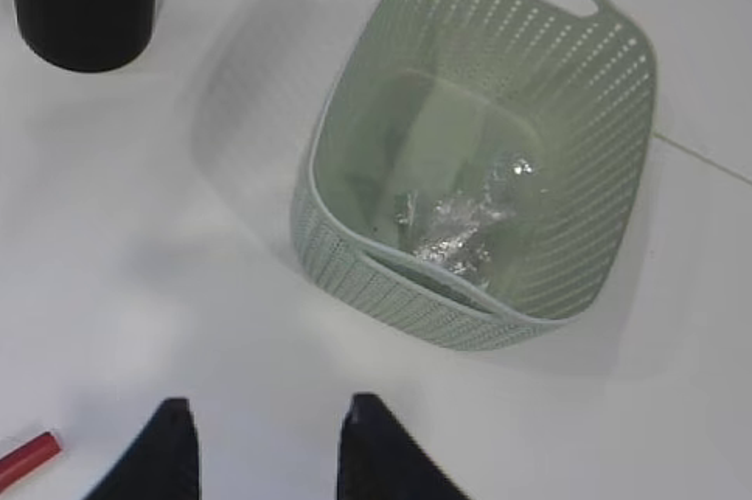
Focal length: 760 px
Question: How much more must the gripper move forward for its fingers to be level with the crumpled plastic sheet seen at x=457, y=218?
Answer: 276 mm.

Question: My fingers vs the crumpled plastic sheet seen at x=457, y=218: how far apart, left to right?
Answer: Right: 107 mm.

